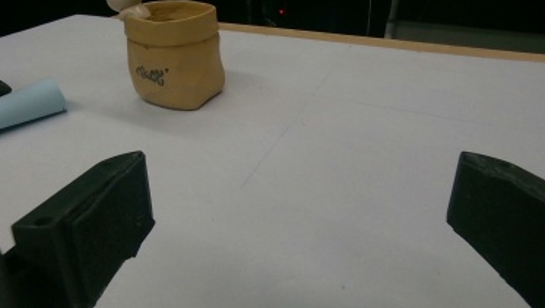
(1) The spot at pixel (304, 21) is further than the spot at pixel (330, 253) by how much?
[A] 28 inches [B] 61 inches [C] 13 inches [D] 135 inches
Solution: [B]
(2) How far from the camera would you say the spot at pixel (404, 116) is?
[A] 2 inches [B] 6 inches [C] 4 inches [D] 10 inches
Solution: [D]
(3) Checking: how far is the spot at pixel (221, 283) from my camera right now?
[A] 9 inches [B] 6 inches
Solution: [B]
(4) Let me know the depth of the spot at pixel (332, 245).
[A] 4 inches [B] 2 inches [C] 6 inches [D] 1 inch
Solution: [C]
